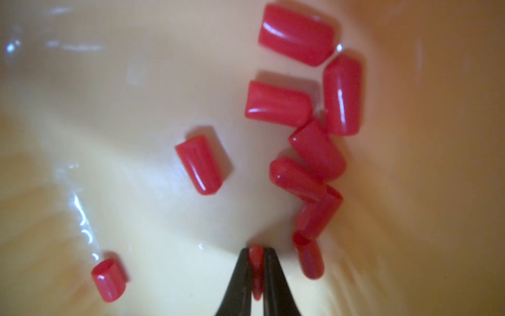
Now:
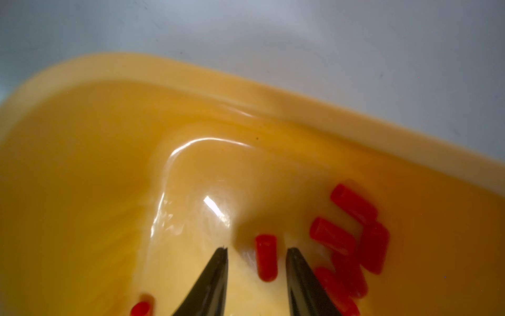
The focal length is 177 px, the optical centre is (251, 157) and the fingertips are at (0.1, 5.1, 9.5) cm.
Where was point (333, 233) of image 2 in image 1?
[276, 100]
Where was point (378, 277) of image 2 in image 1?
[355, 136]
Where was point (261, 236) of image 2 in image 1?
[186, 137]
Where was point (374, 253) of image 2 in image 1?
[346, 106]
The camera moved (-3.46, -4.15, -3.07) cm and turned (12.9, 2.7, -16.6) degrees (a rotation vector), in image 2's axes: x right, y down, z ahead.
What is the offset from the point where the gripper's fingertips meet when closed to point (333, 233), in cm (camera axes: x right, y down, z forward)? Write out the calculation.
In image 1: (276, 100)
Lens distortion: small, but non-square pixels can throw off triangulation
Depth by eye ≈ 9.6 cm
Right of the camera ≈ 4.4 cm
Down from the camera ≈ 3.8 cm
From the fingertips = (right, down, depth) − fingertips = (4.4, 3.8, 9.6) − (0.1, 5.1, 9.5) = (4.3, -1.3, 0.1) cm
Between the fingers? maybe
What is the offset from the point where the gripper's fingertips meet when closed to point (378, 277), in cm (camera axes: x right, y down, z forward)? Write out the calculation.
In image 1: (355, 136)
Lens distortion: small, but non-square pixels can throw off triangulation
Depth by eye ≈ 10.2 cm
Right of the camera ≈ 7.3 cm
Down from the camera ≈ 6.4 cm
From the fingertips = (right, down, depth) − fingertips = (7.3, 6.4, 10.2) − (0.1, 5.1, 9.5) = (7.2, 1.3, 0.7) cm
Between the fingers? no
